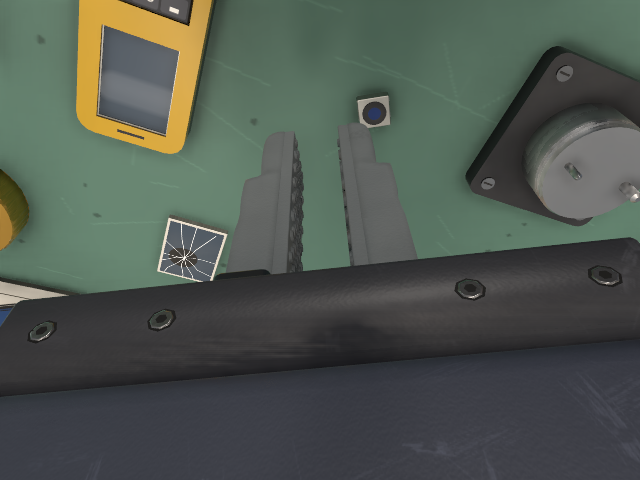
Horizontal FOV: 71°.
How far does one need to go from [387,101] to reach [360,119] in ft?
0.05

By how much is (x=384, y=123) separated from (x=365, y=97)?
0.02 metres

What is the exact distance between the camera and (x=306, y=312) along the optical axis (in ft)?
0.24

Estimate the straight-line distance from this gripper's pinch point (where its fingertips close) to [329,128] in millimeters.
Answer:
69

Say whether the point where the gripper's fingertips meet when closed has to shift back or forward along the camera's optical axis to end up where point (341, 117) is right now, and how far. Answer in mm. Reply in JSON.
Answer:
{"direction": "forward", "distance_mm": 60}

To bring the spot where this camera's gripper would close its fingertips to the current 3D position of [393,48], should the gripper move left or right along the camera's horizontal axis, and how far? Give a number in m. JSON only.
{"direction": "right", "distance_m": 0.033}

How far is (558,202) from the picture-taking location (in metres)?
0.21

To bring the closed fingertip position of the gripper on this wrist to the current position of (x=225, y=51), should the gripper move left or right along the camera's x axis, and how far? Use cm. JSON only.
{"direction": "left", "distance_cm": 4.2}

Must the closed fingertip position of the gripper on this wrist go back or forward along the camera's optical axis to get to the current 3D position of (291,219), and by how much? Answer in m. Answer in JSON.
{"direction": "back", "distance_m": 0.042}

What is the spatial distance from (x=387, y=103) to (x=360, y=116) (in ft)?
0.05

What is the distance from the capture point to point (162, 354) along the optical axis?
0.07m

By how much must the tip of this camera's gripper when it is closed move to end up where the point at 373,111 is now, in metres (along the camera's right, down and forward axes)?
(0.026, -0.030, 0.052)

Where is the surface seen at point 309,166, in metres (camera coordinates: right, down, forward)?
(-0.006, -0.039, 0.238)

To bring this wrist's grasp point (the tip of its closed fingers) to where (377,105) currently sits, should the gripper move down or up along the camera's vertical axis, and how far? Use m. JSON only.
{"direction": "up", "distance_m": 0.032}

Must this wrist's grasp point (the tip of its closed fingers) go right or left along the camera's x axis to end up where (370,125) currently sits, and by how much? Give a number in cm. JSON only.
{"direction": "right", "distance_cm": 2.5}

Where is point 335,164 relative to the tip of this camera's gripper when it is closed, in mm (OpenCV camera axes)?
(8, -9, 77)

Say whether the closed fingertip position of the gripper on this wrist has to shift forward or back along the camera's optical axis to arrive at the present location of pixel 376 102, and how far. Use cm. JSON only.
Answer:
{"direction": "forward", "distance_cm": 4.9}

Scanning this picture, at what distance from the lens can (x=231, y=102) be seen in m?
0.22

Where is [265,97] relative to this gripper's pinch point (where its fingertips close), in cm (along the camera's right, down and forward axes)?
(-2.6, -3.7, 5.3)

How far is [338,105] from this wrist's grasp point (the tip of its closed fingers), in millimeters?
66
